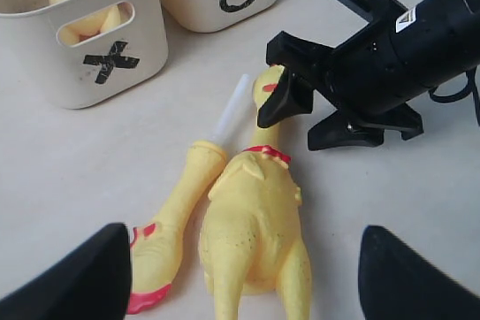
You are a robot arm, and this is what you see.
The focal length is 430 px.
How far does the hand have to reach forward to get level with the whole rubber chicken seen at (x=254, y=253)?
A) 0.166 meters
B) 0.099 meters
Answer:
A
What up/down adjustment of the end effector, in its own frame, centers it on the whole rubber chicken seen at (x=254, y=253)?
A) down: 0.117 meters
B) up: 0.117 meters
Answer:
A
